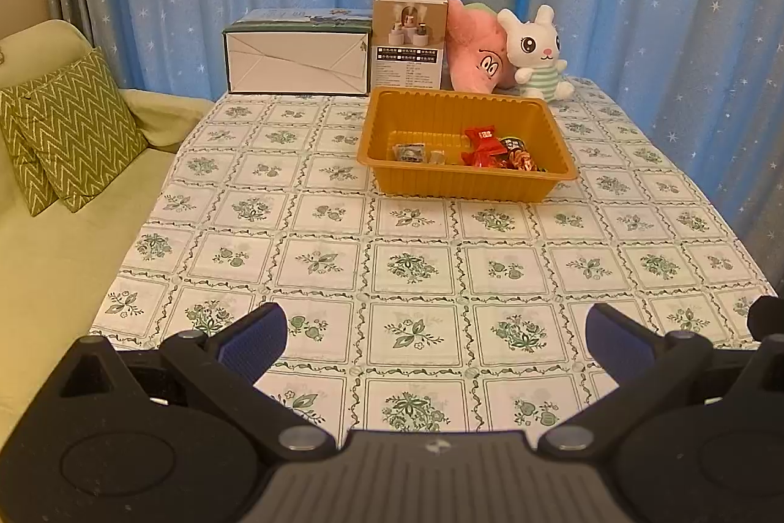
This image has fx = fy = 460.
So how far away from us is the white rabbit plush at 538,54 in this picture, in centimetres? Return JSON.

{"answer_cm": 80.5}

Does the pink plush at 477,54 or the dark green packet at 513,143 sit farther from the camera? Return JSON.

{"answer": "pink plush"}

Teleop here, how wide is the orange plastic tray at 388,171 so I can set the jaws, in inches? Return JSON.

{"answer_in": 10.8}

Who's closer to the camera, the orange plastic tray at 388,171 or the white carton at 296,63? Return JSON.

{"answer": "orange plastic tray"}

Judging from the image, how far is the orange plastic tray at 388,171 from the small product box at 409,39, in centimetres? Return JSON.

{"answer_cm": 35.2}

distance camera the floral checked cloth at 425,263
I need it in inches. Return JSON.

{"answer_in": 19.6}

